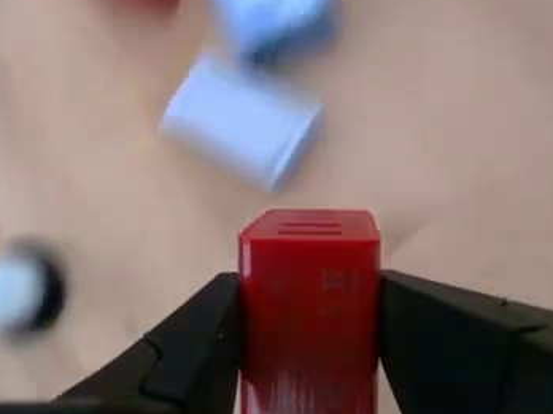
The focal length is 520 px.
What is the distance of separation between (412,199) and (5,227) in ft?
0.67

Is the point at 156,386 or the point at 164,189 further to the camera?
the point at 164,189

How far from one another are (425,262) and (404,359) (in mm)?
128

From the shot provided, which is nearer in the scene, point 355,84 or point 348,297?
point 348,297

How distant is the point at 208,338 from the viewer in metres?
0.07

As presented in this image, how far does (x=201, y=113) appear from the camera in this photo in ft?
0.75

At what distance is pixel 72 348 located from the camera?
0.24 meters

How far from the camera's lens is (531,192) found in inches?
8.08

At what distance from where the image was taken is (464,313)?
0.237ft

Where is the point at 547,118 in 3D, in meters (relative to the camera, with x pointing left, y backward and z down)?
(-0.108, -0.209, -0.036)

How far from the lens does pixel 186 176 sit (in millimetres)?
243

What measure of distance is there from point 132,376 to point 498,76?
0.20 metres

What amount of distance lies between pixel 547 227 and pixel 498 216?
1.8 centimetres

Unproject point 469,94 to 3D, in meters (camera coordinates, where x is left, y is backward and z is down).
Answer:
(-0.081, -0.218, -0.047)

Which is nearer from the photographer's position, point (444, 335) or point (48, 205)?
point (444, 335)

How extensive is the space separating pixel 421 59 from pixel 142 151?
0.14 metres

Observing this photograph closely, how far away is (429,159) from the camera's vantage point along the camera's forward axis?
217 millimetres

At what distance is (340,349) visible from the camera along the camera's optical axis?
0.10m

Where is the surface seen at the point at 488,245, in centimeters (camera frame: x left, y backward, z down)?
(-8.4, -20.6, 1.5)

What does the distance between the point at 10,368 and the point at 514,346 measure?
253mm

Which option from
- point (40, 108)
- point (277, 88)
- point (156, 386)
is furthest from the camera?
point (40, 108)

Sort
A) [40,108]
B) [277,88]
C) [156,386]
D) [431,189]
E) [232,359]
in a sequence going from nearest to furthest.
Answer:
[156,386], [232,359], [431,189], [277,88], [40,108]

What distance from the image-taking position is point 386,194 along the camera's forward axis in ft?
0.72
